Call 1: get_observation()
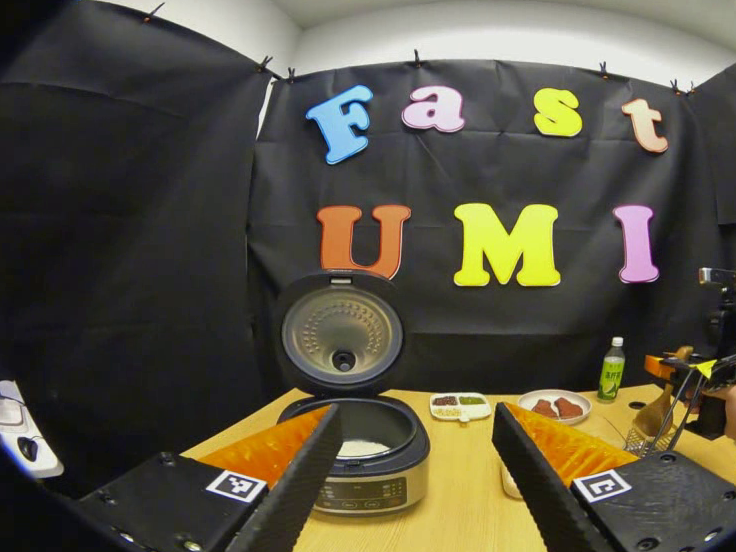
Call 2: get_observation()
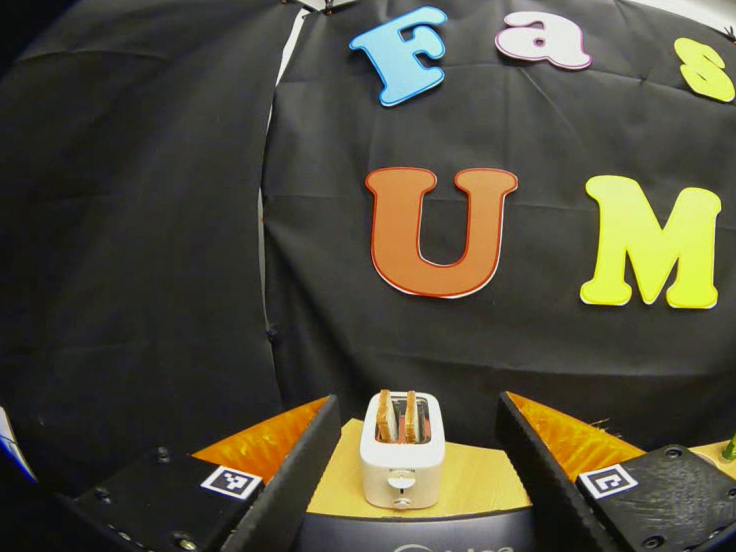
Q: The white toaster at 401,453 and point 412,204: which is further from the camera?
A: Point 412,204
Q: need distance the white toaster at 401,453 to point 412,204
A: 512 millimetres
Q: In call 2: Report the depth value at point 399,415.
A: 459 millimetres
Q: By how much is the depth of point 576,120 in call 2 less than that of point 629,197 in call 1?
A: 293 millimetres
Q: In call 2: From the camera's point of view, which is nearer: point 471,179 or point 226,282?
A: Point 471,179
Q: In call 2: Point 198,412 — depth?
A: 641 millimetres
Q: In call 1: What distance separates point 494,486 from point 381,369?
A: 308 millimetres
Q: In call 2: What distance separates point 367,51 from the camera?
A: 618 millimetres
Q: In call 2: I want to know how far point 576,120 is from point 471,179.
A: 275 millimetres
